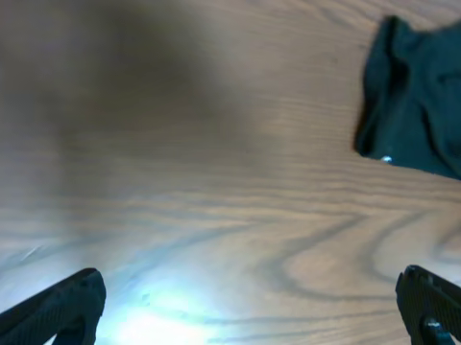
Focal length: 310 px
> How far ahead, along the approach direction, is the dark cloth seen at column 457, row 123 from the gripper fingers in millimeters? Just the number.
268
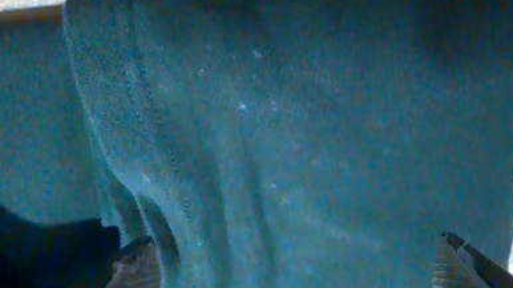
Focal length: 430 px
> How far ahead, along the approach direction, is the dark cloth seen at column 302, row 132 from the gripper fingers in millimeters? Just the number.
58
